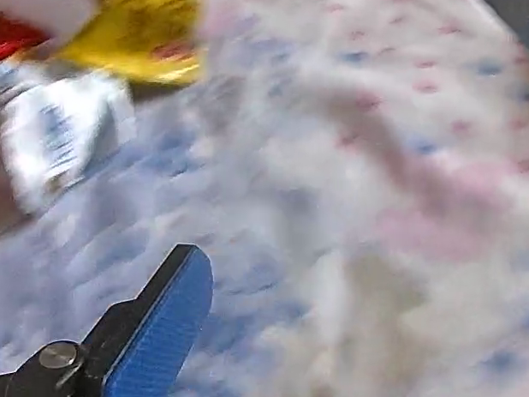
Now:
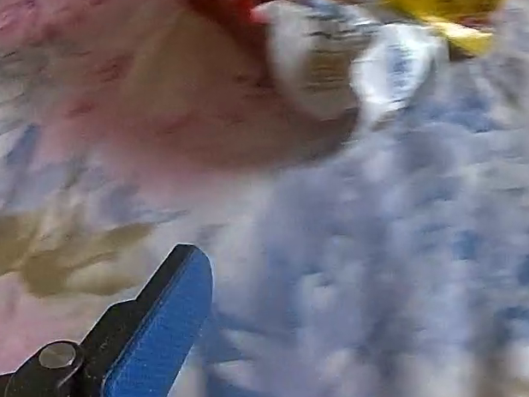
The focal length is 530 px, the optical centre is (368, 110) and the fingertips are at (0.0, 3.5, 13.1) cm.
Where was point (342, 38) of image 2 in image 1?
[0, 110]
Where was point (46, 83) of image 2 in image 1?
out of view
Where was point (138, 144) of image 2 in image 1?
out of view
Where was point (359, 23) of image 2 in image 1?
[21, 88]
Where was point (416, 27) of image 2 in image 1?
[83, 77]
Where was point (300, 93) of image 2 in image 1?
out of view
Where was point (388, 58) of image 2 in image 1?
[40, 123]
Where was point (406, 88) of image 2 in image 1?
[71, 147]
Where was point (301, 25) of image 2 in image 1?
out of view
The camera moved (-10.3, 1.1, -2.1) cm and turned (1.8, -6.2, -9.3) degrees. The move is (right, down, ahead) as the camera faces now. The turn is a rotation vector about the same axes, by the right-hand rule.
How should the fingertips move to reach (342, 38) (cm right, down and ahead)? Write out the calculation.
Same point in image 1: (0, 110)
Lens distortion: too large to triangulate
Estimated depth ≈ 19.1 cm
Right of the camera = (x − centre x) × depth / focal length = (342 − 368) × 19.1 / 530 = -0.9 cm
Down from the camera = (y − centre y) × depth / focal length = (38 − 110) × 19.1 / 530 = -2.6 cm
From the fingertips = (right, down, depth) − fingertips = (-0.9, -2.6, 19.1) − (0.0, 3.5, 13.1) = (-0.9, -6.1, 6.0) cm
Between the fingers? no
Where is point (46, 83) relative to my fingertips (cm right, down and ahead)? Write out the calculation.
Same point in image 1: out of view, so can't triangulate
Estimated depth ≈ 21.7 cm
Right of the camera ≈ -15.2 cm
Down from the camera ≈ -1.3 cm
From the fingertips = (right, down, depth) − fingertips = (-15.2, -1.3, 21.7) − (0.0, 3.5, 13.1) = (-15.2, -4.8, 8.6) cm
Between the fingers? no
